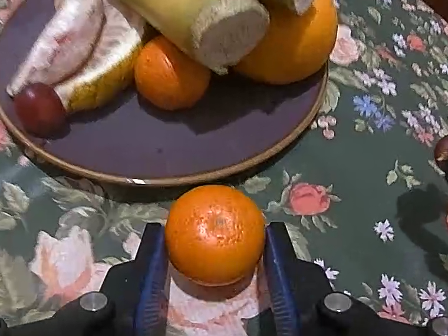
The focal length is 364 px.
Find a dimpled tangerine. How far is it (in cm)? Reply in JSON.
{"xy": [214, 233], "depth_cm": 10.6}
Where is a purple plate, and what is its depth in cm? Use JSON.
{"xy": [157, 145], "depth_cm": 16.5}
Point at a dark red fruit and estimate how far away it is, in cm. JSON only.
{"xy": [40, 115], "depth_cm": 14.1}
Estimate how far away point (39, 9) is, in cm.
20.2
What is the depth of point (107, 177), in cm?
14.0
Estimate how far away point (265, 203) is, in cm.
15.3
